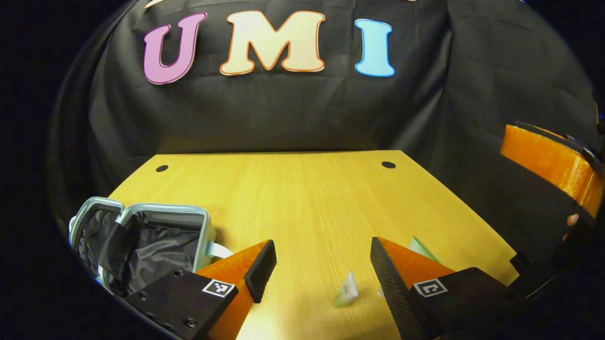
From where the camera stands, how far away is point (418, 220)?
377mm

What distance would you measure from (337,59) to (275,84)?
0.231 metres

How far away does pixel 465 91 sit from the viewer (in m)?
0.492

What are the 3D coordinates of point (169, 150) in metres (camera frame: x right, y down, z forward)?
(-0.576, -0.083, 0.660)

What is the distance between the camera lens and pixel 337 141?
2.332ft

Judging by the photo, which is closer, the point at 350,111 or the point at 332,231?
the point at 332,231

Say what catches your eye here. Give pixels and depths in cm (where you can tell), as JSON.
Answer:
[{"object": "tabletop", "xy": [302, 199], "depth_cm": 46.3}, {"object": "suitcase", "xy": [151, 235]}]

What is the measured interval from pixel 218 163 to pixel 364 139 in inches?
21.98

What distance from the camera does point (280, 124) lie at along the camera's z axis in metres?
0.652

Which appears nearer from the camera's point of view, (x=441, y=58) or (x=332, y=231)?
(x=332, y=231)

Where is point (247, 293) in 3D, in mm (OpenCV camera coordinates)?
(-32, 74, 77)

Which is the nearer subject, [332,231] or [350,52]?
[332,231]

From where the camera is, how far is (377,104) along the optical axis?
0.626 m

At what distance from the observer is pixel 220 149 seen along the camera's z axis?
68.7 centimetres

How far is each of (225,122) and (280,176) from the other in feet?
1.001

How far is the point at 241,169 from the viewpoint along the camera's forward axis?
23.06 inches

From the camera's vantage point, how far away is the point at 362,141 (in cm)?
71.7

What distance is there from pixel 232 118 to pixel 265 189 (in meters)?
0.325
